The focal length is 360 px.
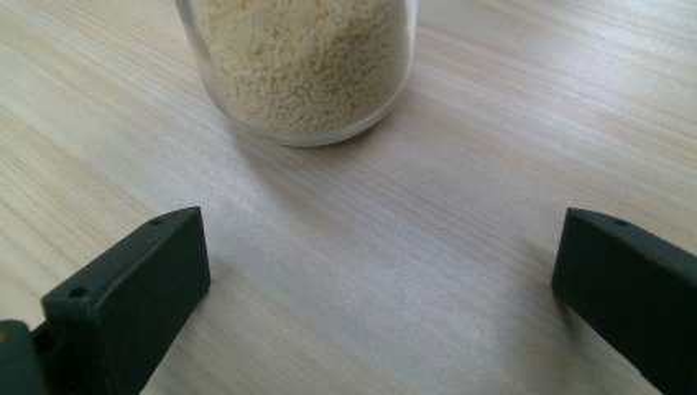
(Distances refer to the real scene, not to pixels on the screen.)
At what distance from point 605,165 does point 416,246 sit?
84mm

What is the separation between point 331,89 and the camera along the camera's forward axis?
0.120 meters

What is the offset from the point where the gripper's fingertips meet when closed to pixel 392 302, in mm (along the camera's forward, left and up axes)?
(9, -6, -29)

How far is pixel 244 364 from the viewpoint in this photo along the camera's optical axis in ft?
0.369

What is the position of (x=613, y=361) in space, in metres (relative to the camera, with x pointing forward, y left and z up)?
(0.111, -0.083, -0.051)

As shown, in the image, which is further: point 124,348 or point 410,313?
point 410,313

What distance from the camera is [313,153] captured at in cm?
14.9

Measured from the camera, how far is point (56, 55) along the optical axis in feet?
0.590

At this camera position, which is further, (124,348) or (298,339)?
(298,339)

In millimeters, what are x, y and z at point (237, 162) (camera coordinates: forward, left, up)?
(148, 46, 15)

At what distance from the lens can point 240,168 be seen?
14.7 centimetres

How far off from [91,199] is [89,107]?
50 millimetres

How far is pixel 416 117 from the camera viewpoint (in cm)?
15.5

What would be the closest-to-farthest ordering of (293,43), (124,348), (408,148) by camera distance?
(124,348) < (293,43) < (408,148)

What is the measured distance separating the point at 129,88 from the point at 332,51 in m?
0.116

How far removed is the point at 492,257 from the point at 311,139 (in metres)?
0.079

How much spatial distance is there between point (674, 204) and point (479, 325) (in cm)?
9.0

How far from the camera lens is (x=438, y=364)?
0.112 meters

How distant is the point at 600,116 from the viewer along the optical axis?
0.498ft

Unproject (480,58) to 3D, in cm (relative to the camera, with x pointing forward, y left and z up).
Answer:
(16.9, -6.3, 6.6)

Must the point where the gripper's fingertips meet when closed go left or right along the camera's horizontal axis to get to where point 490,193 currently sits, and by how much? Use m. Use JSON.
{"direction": "right", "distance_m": 0.046}

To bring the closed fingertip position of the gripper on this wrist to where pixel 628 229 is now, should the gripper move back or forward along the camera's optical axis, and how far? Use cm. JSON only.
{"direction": "back", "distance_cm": 3.6}

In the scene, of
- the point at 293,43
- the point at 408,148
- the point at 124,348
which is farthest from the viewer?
the point at 408,148

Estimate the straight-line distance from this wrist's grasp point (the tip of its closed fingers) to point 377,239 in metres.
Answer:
0.021

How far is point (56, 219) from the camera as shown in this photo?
0.138 metres

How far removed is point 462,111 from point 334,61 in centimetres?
7.0
